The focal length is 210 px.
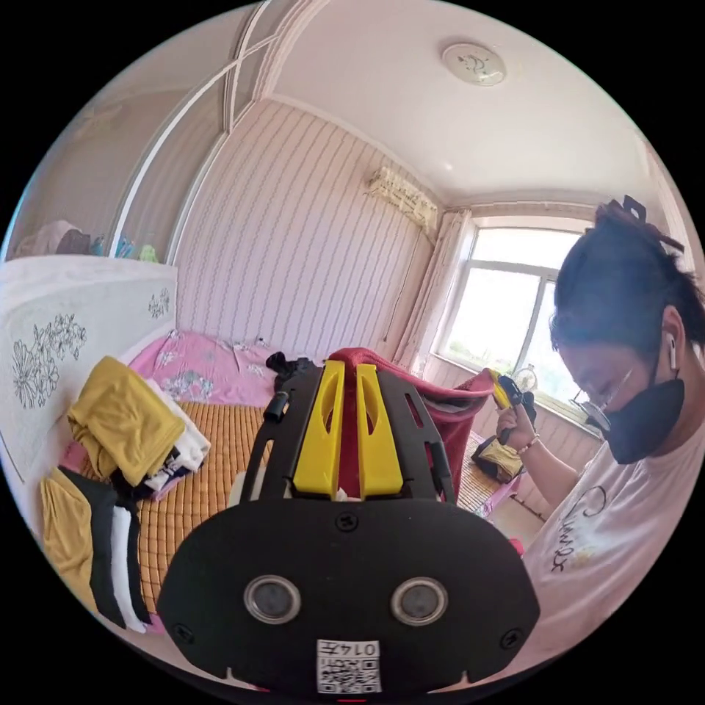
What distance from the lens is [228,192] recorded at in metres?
1.113

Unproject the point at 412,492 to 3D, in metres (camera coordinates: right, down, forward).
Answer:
(0.018, 0.043, 0.058)

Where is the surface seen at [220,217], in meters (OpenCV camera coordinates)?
(-1.047, -1.104, 1.162)

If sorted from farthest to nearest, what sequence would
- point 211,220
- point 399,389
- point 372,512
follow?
1. point 211,220
2. point 399,389
3. point 372,512

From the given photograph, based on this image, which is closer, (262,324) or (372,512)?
(372,512)

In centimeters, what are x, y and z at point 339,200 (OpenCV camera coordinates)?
(-14.7, -143.8, 153.5)

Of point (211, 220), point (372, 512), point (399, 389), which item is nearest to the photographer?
point (372, 512)

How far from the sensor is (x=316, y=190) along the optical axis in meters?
1.420

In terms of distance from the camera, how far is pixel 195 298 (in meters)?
1.281

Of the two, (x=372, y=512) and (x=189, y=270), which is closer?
(x=372, y=512)

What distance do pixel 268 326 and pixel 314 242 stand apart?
81.6 centimetres

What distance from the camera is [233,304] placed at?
4.752ft

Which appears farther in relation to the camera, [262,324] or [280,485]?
[262,324]

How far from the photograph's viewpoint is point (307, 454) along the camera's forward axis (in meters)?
0.069

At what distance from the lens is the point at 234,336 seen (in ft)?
4.989

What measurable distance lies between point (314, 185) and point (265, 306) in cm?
115.5

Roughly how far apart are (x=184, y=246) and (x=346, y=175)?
5.016 ft

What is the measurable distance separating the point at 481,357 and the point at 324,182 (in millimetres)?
2294

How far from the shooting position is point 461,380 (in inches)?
80.05

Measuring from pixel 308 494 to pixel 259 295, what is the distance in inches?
68.81

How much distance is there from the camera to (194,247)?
3.768ft

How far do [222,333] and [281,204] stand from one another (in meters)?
1.158

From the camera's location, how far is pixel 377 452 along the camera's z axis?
0.233ft
